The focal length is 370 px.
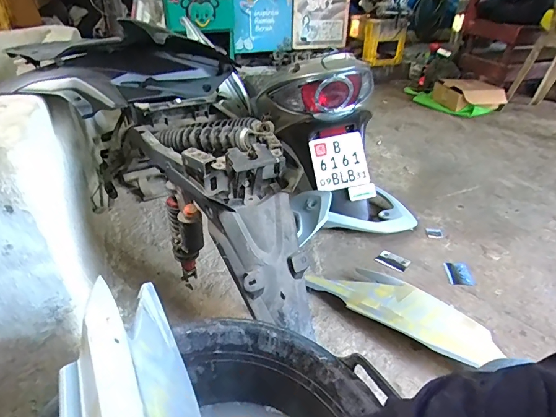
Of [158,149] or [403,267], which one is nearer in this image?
[158,149]

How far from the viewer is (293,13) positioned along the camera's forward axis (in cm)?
224.4

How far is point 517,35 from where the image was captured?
206.8cm

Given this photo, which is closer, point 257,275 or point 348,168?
point 257,275

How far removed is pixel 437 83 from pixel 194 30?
56.74 inches

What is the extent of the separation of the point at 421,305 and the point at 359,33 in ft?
6.539

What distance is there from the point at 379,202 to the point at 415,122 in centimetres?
82.7

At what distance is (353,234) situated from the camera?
1158 millimetres

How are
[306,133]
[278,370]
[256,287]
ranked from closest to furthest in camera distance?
[278,370], [256,287], [306,133]

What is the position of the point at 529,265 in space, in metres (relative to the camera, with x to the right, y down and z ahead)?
(0.722, 0.164, 1.066)

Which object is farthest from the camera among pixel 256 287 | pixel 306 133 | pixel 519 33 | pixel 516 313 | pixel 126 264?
pixel 519 33

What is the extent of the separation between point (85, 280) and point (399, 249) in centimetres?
86.6

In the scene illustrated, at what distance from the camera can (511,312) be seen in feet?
3.024

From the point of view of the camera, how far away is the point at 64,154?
3.031 ft

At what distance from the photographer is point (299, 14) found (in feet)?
7.385

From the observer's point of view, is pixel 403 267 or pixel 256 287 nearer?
pixel 256 287

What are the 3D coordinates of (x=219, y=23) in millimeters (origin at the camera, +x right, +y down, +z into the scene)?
(-331, -1048, 2101)

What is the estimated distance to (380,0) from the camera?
2075 millimetres

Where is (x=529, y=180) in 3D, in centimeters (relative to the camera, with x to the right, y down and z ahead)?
(100.7, -11.1, 149.2)

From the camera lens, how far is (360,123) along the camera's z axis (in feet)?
3.850

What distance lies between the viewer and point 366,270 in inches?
39.18

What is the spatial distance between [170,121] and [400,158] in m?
1.039

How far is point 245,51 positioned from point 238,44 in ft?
0.247
